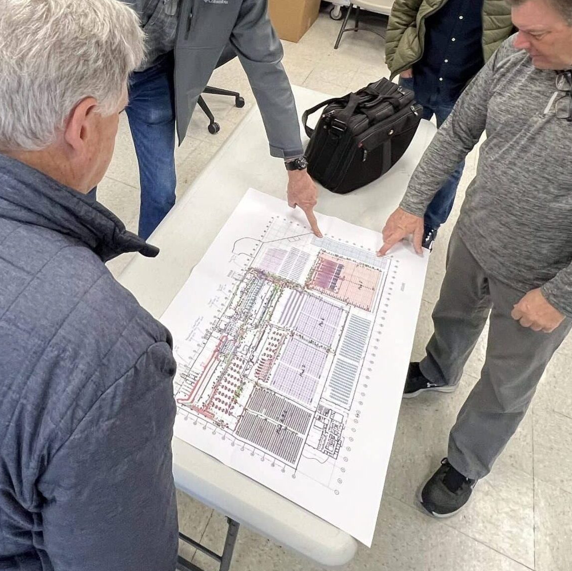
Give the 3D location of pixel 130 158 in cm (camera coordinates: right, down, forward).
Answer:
(-80, -65, 249)

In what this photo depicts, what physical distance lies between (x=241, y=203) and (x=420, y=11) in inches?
41.7

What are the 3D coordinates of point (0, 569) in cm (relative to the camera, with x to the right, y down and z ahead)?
(-38, 38, 63)

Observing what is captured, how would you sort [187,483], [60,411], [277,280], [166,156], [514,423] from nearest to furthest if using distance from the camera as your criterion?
[60,411], [187,483], [277,280], [514,423], [166,156]

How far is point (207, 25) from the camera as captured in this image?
3.70 feet

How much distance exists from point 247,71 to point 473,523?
1.48 m

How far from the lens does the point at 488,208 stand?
3.59 feet

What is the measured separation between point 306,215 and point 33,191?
2.46 ft

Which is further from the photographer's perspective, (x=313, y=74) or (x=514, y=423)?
(x=313, y=74)

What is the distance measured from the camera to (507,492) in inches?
61.1

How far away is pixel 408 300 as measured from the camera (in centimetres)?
101

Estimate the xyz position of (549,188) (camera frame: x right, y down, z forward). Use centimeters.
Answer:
(52, -19, 95)

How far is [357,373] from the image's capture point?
2.83 feet

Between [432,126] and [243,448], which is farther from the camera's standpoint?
[432,126]

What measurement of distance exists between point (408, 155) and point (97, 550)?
4.03 ft

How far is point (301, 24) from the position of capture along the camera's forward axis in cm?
361

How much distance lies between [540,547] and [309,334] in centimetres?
115

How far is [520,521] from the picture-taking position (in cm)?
149

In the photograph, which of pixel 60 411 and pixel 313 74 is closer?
pixel 60 411

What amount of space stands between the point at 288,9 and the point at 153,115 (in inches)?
106

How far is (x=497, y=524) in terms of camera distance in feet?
4.86

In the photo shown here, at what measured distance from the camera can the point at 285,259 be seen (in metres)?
1.05

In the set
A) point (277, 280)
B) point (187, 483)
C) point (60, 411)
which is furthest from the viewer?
point (277, 280)
